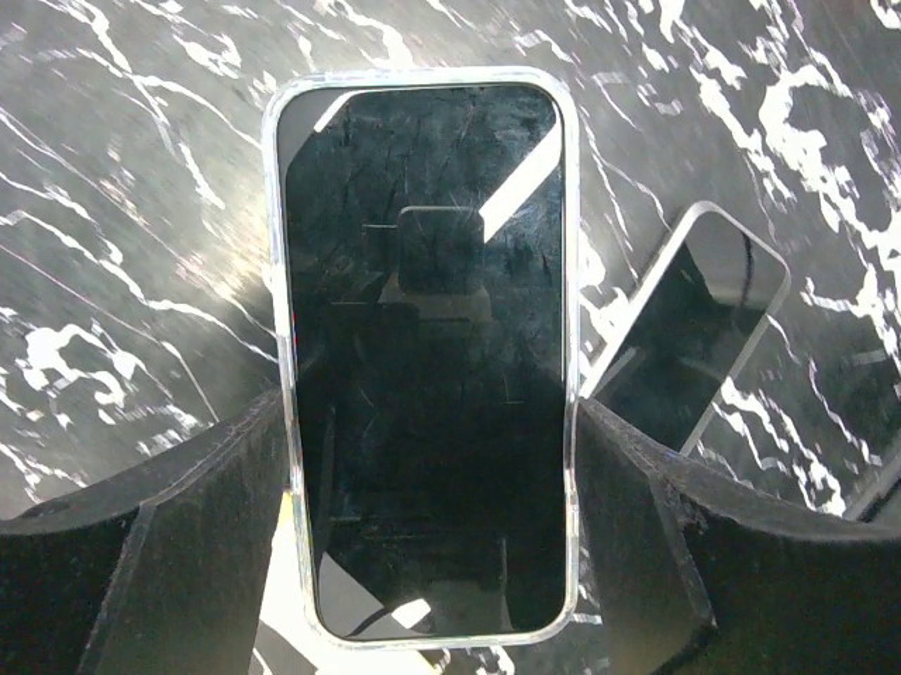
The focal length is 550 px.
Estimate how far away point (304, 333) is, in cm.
13.8
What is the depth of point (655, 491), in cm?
9.1
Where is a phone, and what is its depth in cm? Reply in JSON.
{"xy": [424, 186], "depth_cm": 13.2}
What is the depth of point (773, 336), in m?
0.305
